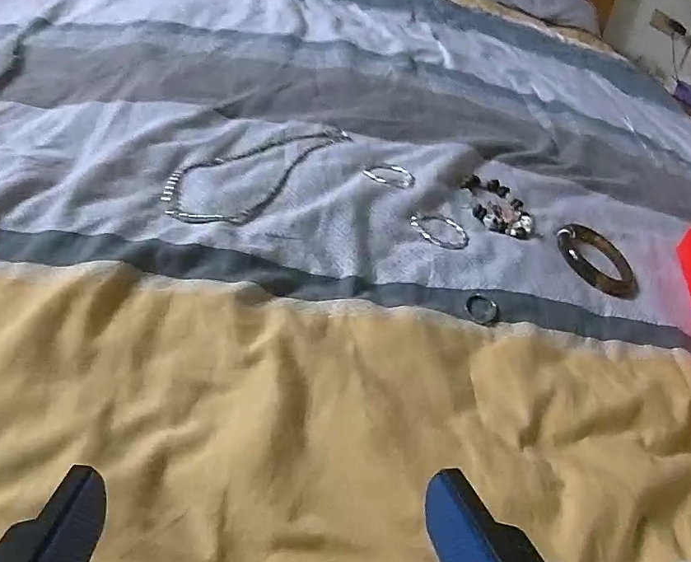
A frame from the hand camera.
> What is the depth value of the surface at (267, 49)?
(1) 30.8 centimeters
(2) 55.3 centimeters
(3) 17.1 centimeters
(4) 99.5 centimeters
(2)
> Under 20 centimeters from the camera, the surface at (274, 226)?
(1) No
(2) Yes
(1)
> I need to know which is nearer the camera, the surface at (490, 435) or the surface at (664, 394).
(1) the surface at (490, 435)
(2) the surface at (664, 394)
(1)
